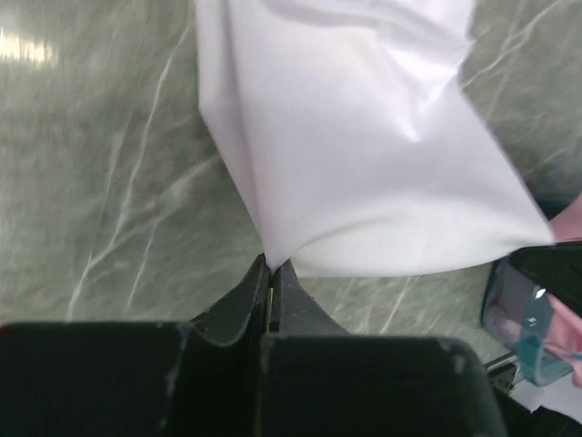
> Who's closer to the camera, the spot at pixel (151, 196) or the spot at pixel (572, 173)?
The spot at pixel (151, 196)
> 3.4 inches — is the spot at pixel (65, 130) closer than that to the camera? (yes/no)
No
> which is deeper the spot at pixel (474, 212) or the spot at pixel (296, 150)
The spot at pixel (474, 212)
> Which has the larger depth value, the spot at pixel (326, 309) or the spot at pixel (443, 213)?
The spot at pixel (326, 309)
